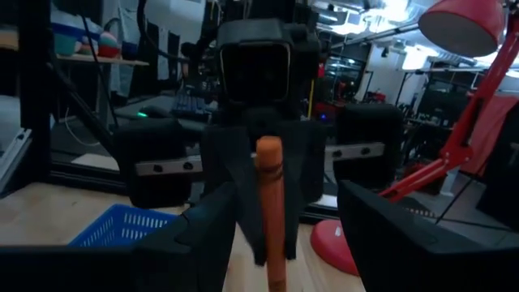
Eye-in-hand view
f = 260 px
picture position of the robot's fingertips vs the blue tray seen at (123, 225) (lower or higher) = Higher.
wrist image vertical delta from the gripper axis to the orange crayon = Up 1 in.
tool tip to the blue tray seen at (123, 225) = 16 in.
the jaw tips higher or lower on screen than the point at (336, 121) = Lower.
